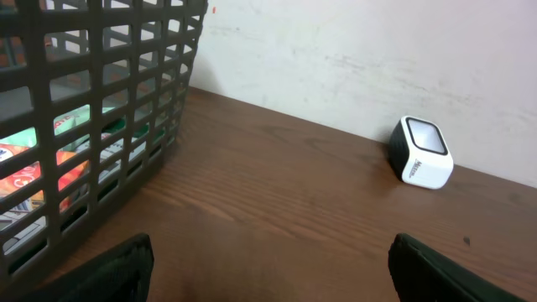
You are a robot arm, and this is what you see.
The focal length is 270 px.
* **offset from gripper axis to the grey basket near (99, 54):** Left by 10.3 cm / up by 5.3 cm.
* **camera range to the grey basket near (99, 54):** 16.3 cm.
